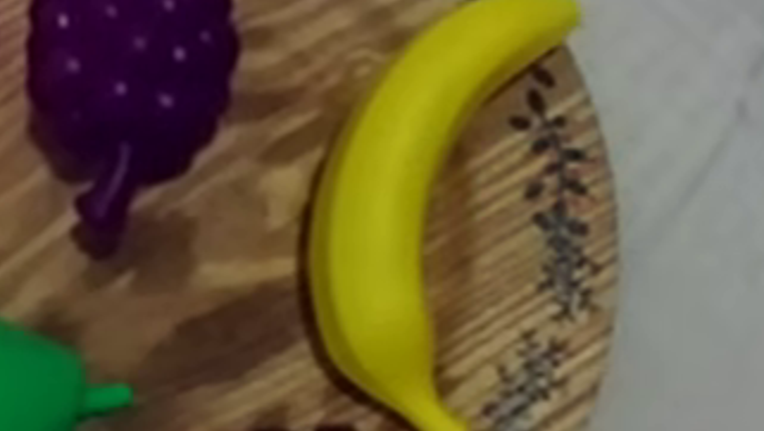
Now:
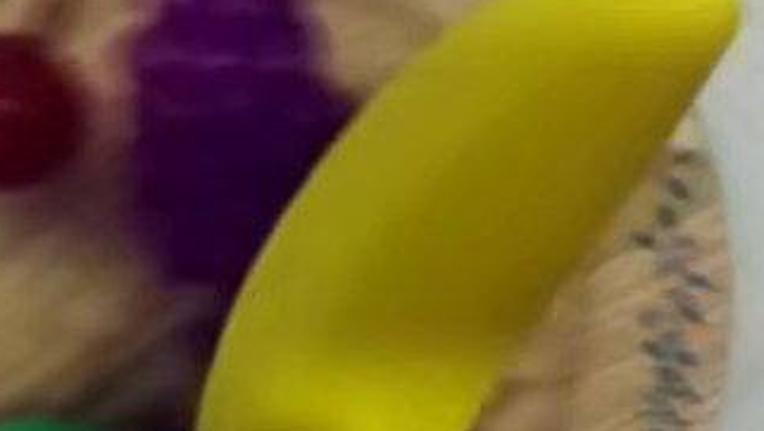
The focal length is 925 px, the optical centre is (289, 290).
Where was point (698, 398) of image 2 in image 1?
[596, 267]
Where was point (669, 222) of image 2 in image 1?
[540, 107]
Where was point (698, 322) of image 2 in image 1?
[583, 194]
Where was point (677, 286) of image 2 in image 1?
[557, 162]
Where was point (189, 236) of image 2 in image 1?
[90, 89]
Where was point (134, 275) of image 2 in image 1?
[32, 185]
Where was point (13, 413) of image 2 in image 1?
out of view
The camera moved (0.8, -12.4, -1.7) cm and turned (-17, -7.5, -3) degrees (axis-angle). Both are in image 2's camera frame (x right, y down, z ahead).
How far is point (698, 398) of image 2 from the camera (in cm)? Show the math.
In image 1: (596, 267)
Lens distortion: too large to triangulate
Depth by eye ≈ 29.0 cm
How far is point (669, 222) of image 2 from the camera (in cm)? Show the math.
In image 1: (540, 107)
Lens distortion: too large to triangulate
Depth by eye ≈ 28.3 cm
